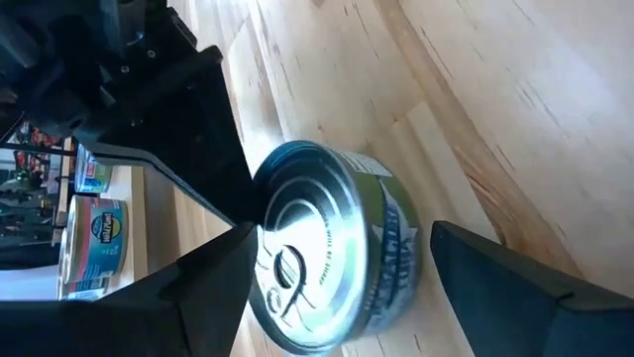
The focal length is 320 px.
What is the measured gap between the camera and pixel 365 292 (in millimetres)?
101

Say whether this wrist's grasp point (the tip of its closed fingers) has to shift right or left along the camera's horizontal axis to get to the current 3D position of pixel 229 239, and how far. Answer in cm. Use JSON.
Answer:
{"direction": "left", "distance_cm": 3.5}

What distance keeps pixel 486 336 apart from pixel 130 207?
33.3 centimetres

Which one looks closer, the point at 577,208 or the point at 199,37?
the point at 577,208

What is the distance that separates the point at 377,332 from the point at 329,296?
0.028 metres

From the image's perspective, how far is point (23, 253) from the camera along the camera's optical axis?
10.583ft

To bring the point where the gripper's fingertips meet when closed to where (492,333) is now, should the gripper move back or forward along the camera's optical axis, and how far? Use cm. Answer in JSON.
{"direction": "back", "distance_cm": 3.4}

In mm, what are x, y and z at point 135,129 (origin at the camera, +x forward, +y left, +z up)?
(120, 69, 20)

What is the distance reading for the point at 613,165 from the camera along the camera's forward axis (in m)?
0.082

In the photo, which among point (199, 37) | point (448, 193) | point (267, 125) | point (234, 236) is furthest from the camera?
point (199, 37)

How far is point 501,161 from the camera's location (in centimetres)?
10.2

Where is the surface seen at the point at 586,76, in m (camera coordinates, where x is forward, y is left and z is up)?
(0.087, -0.074, 0.029)

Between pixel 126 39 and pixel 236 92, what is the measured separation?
152mm

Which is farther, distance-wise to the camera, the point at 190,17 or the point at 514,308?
the point at 190,17

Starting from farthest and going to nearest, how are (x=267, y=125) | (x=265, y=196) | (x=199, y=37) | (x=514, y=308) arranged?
(x=199, y=37)
(x=267, y=125)
(x=265, y=196)
(x=514, y=308)

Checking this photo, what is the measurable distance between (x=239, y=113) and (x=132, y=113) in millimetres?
138

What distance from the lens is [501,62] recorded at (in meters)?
0.105

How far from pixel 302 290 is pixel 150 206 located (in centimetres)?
33.7

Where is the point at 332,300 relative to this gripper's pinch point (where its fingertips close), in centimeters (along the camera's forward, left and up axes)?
(0.0, 0.6, -2.2)

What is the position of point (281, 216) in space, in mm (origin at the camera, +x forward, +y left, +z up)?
(137, 16, -15)

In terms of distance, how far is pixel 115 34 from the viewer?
4.15 inches

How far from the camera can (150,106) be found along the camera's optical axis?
0.119 m

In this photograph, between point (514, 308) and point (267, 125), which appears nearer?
point (514, 308)

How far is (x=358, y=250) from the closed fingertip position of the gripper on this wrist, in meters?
0.007

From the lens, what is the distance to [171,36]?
0.384 ft

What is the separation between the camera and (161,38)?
0.378 ft

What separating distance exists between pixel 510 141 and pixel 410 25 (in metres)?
0.066
